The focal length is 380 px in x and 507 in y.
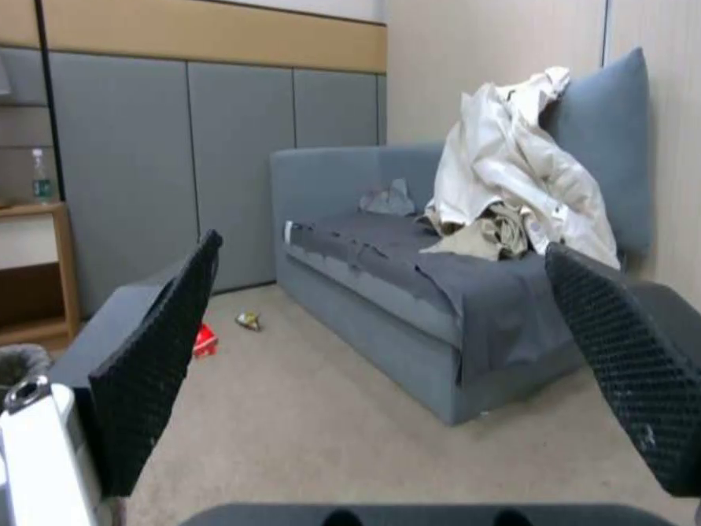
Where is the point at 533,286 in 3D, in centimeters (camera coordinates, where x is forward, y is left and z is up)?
(92.7, -44.9, -4.3)

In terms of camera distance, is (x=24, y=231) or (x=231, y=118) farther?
(x=231, y=118)

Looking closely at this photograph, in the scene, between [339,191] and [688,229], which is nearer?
[688,229]

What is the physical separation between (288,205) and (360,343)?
731 mm

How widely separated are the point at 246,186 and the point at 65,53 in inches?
30.70

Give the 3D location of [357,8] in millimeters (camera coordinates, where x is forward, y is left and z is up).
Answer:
(1984, -37, 996)

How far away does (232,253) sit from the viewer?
6.120ft

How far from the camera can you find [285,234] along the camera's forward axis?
1.707 meters

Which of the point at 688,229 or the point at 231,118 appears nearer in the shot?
the point at 688,229

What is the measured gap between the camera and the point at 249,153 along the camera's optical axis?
1.825m

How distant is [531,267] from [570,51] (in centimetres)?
65.6

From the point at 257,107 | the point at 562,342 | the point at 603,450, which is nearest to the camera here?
the point at 603,450

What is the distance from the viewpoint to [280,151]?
1.890 metres

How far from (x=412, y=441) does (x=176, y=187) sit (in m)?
1.355

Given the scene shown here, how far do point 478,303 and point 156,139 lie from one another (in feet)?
4.747

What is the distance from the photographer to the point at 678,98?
3.300ft

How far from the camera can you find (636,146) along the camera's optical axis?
1042 mm

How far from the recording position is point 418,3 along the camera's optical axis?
1.822 metres

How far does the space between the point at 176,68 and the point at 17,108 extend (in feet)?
1.877

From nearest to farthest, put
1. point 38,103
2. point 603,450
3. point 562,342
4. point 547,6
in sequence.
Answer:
point 603,450
point 562,342
point 547,6
point 38,103

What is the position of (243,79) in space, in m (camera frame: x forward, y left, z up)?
(1.764, 0.493, 0.633)

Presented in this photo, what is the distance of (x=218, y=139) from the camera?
1.754 meters

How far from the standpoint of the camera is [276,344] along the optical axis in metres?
1.387
